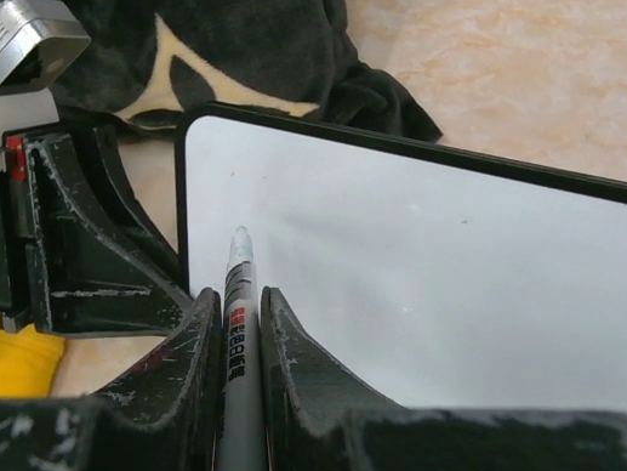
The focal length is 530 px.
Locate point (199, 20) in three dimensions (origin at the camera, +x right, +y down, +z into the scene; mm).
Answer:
(-80, -150, 357)

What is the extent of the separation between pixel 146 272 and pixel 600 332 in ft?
0.606

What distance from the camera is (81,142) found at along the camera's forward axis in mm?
250

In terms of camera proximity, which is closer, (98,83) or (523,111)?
(98,83)

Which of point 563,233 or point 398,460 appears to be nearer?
point 398,460

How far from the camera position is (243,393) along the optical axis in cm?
9.4

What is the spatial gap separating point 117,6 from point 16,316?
220 millimetres

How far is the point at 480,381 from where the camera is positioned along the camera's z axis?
212 millimetres

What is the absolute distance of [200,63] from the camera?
14.50 inches

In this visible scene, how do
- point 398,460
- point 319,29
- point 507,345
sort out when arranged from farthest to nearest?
point 319,29, point 507,345, point 398,460

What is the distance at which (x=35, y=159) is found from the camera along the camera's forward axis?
0.220m

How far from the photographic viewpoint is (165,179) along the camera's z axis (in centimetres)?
44.3

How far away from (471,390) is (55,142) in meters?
0.206

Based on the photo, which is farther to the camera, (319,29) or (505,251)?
(319,29)

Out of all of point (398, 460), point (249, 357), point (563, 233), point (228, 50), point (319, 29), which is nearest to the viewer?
point (398, 460)

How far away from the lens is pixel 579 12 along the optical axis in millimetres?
474

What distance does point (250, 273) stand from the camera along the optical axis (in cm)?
16.4

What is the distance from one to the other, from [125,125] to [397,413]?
1.509 ft

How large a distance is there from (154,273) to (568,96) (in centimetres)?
35.7

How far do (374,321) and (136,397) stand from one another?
0.158 meters

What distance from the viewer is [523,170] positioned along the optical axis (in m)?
0.171

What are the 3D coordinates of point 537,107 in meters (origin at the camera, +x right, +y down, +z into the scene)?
(0.175, -0.101, 0.430)

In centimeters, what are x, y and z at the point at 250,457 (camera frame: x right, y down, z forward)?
(-1.0, 3.5, 8.3)
